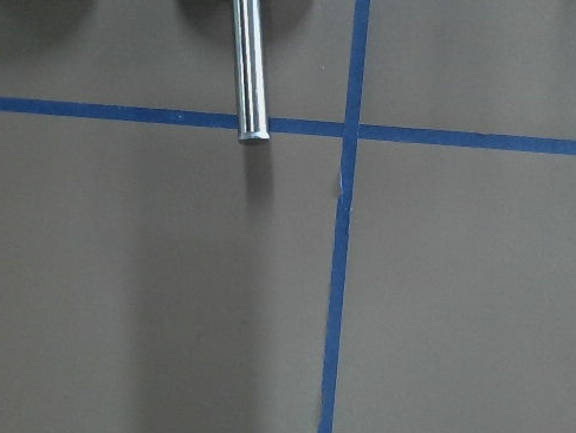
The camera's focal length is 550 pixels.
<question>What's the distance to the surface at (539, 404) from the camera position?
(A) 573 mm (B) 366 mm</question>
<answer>(B)</answer>
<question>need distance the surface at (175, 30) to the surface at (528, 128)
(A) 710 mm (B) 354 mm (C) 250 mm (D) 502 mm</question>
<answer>(C)</answer>
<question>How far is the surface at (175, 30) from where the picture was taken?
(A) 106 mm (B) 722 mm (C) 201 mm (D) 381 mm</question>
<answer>(D)</answer>
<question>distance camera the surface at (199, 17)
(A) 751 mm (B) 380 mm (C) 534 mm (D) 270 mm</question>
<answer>(B)</answer>
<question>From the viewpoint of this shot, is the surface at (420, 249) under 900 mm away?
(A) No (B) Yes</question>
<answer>(B)</answer>
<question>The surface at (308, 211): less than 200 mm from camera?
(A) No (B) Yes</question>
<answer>(A)</answer>
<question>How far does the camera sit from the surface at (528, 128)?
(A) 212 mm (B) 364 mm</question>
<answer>(B)</answer>
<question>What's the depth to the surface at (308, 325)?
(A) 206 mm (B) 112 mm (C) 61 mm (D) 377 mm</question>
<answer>(D)</answer>
